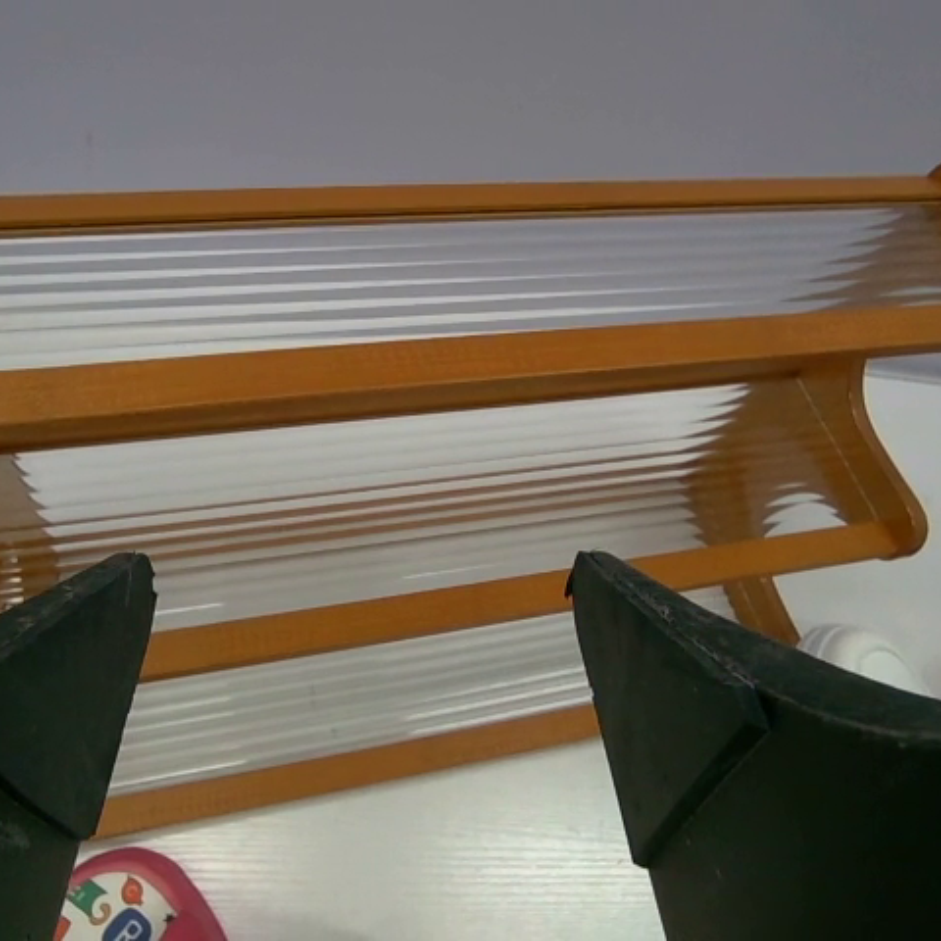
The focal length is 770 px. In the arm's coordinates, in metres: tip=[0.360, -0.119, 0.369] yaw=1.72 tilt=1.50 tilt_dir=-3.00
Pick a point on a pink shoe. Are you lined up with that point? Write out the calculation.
Pink shoe: pixel (132, 892)
Going straight down, the gripper lands at: (286, 859)
Gap right in the picture ~ -0.078 m
Gap up in the picture ~ -0.022 m
Picture right, in the arm's axes = (cos(yaw), sin(yaw)) = (cos(1.72), sin(1.72)) = (-0.149, 0.989)
Picture up, in the arm's axes = (-sin(yaw), cos(yaw)) = (-0.989, -0.149)
Move = gap right * picture right + gap up * picture up = -0.078 * (-0.149, 0.989) + (-0.022) * (-0.989, -0.149) = (0.033, -0.074) m
New position = tip + move = (0.360, -0.119) + (0.033, -0.074) = (0.393, -0.193) m
Distance to move = sqrt(0.033**2 + (-0.074)**2) = 0.081 m
Lined up (within 0.02 m)? 0.081 >= 0.02, so no
